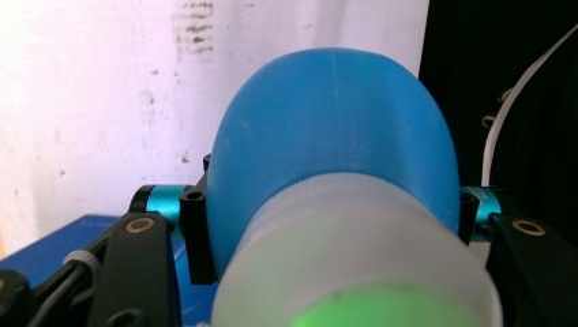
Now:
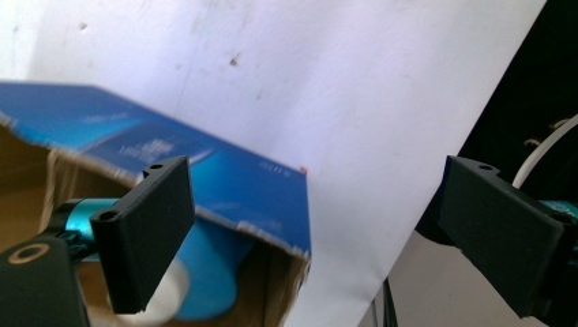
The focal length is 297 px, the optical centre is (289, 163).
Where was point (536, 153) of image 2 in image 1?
[494, 128]
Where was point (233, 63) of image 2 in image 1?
[185, 160]
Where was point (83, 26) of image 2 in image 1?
[63, 173]
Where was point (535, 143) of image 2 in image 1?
[490, 119]
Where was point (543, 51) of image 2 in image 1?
[462, 37]
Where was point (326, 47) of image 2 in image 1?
hidden
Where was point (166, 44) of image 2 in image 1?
[128, 164]
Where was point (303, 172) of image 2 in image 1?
hidden
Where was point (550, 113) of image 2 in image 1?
[493, 88]
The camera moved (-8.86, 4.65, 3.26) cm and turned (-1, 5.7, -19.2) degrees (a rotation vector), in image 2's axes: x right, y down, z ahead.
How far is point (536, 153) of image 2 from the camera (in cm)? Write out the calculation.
In image 1: (494, 128)
Lens distortion: small
Corrected for the turn = (494, 128) rotated by (1, -5.7, 19.2) degrees = (454, 186)
Shift in x = 454 - 536 = -82 px
Pixels from centre = 454 - 289 = 165 px
Depth = (focal length * move right - pixels from centre * move ahead) / shift = (297 * (-8.86) - 165 * 3.26) / (-82) = (-2631.42 - 537.9) / (-82) = -3169.32 / (-82) = 38.7 cm
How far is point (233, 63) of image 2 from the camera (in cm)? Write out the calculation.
In image 1: (185, 160)
Lens distortion: small
Corrected for the turn = (185, 160) rotated by (1, -5.7, 19.2) degrees = (159, 114)
Shift in x = 159 - 233 = -74 px
Pixels from centre = 159 - 289 = -130 px
Depth = (focal length * move right - pixels from centre * move ahead) / shift = (297 * (-8.86) - (-130) * 3.26) / (-74) = (-2631.42 - (-423.8)) / (-74) = -2207.62 / (-74) = 29.8 cm
